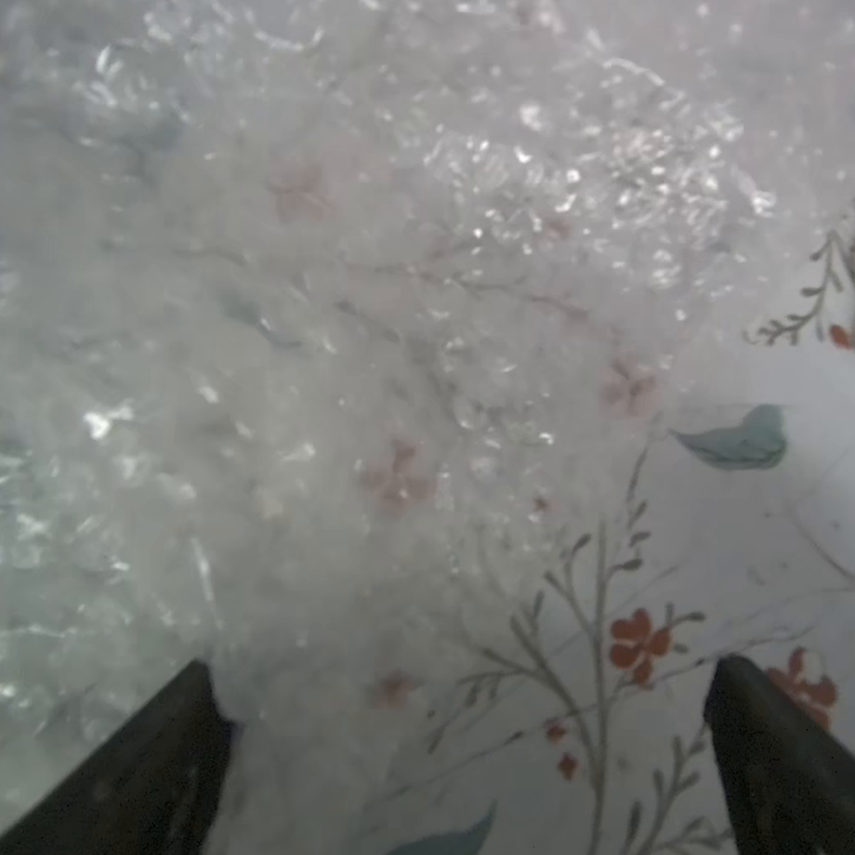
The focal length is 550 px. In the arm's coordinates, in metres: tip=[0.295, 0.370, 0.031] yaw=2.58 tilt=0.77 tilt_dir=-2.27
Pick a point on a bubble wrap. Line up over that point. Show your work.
Bubble wrap: pixel (225, 227)
Going straight down, the gripper lands at: (468, 678)
Gap right in the image ≈ -0.054 m
Gap up in the image ≈ 0.084 m
Image right, in the arm's axes = (cos(yaw), sin(yaw)) = (cos(2.58), sin(2.58)) = (-0.846, 0.533)
Image up, in the arm's axes = (-sin(yaw), cos(yaw)) = (-0.533, -0.846)
Move = gap right × image right + gap up × image up = -0.054 × (-0.846, 0.533) + 0.084 × (-0.533, -0.846) = (0.001, -0.100) m
Goal = tip + move = (0.295, 0.370) + (0.001, -0.100) = (0.296, 0.270) m
Distance to move = √(0.001² + (-0.100)²) = 0.100 m
Lined up before moving (within 0.02 m)? 0.100 ≥ 0.02, so no
